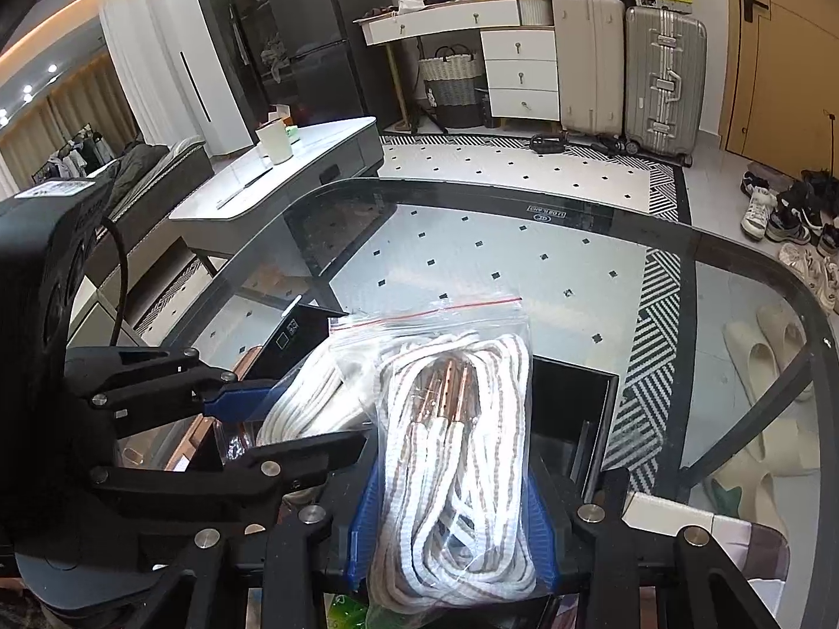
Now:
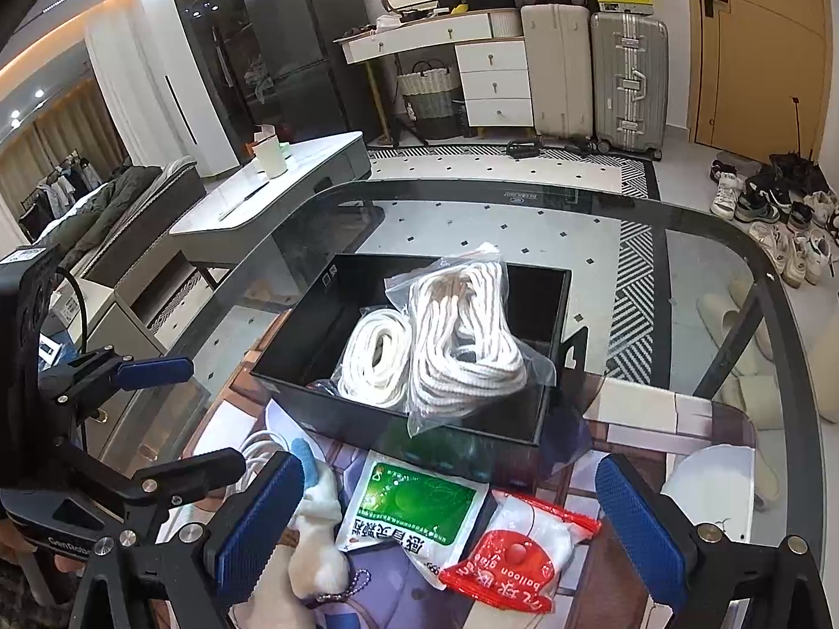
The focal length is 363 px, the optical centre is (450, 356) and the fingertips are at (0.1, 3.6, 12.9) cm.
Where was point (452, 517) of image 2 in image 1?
out of view
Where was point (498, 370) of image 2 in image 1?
[499, 596]
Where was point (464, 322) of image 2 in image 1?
[460, 490]
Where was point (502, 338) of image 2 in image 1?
[513, 534]
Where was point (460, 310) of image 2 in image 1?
[455, 463]
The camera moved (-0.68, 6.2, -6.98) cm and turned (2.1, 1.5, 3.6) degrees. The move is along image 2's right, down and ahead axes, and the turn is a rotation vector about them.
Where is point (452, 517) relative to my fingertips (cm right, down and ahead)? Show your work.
Same point in image 1: out of view, so can't triangulate
Depth by eye: about 19.6 cm
Right of the camera: about 0.1 cm
Down from the camera: about 9.3 cm
From the fingertips = (right, down, depth) - fingertips = (0.1, 9.3, 19.6) - (0.1, 3.6, 12.9) = (0.0, 5.7, 6.7) cm
Between the fingers? no
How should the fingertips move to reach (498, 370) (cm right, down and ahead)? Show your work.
Same point in image 1: (499, 596)
Lens distortion: too large to triangulate
Depth by eye: about 15.4 cm
Right of the camera = (x - centre x) * depth / focal length = (498 - 450) * 15.4 / 363 = 2.0 cm
Down from the camera = (y - centre y) * depth / focal length = (370 - 356) * 15.4 / 363 = 0.6 cm
From the fingertips = (right, down, depth) - fingertips = (2.0, 0.6, 15.4) - (0.1, 3.6, 12.9) = (1.9, -3.0, 2.5) cm
Between the fingers? no
